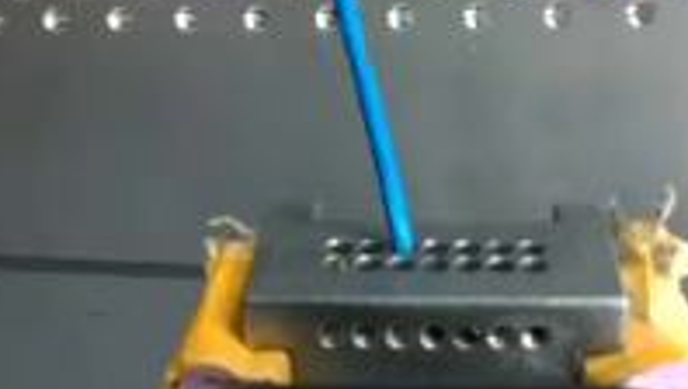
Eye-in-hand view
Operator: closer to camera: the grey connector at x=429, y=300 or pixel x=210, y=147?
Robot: The grey connector at x=429, y=300.
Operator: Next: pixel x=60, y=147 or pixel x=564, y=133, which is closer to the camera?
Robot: Pixel x=564, y=133.
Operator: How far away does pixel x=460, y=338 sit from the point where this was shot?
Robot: 4.6 inches.
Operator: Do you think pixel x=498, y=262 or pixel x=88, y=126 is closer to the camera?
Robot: Pixel x=498, y=262.
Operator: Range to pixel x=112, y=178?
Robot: 11.9 inches.
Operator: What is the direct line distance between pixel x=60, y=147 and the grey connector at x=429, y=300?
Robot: 8.4 inches.
